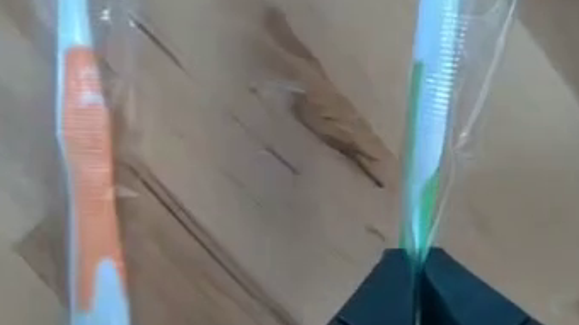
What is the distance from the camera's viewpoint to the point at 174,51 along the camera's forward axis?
13.5 centimetres

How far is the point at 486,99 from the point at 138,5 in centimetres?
8.5

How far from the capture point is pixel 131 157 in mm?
139

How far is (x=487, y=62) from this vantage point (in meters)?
0.127

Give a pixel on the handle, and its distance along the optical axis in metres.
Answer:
(414, 245), 0.101 metres

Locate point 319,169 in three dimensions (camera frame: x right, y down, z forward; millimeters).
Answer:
(8, 2, 134)

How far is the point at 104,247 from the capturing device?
0.459ft

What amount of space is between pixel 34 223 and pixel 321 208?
0.069 m

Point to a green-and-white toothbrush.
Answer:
(440, 55)

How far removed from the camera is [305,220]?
135 millimetres

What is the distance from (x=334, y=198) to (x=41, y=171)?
71 millimetres

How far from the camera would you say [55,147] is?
0.141m

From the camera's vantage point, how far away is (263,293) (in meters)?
0.138

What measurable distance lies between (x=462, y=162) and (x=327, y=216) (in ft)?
0.116

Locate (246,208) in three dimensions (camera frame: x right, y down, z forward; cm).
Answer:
(-1.0, 1.1, 13.7)

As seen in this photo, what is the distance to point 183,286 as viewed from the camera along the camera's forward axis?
140 millimetres
